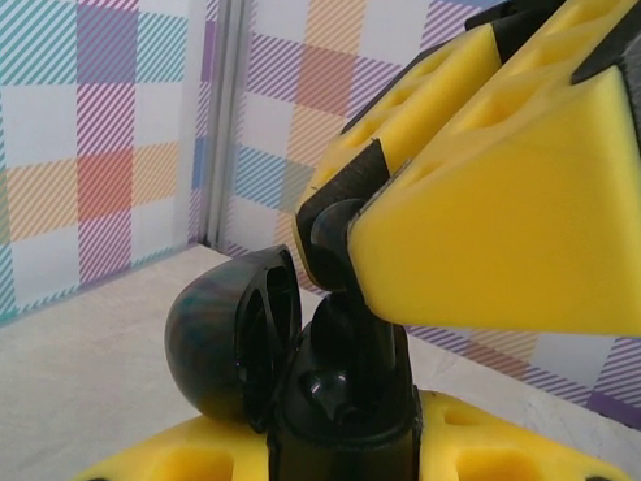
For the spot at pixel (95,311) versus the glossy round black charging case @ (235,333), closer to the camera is the glossy round black charging case @ (235,333).
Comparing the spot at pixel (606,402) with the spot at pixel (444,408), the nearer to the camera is the spot at pixel (444,408).
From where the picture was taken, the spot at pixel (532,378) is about 714mm away.
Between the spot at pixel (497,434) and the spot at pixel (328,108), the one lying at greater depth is the spot at pixel (328,108).
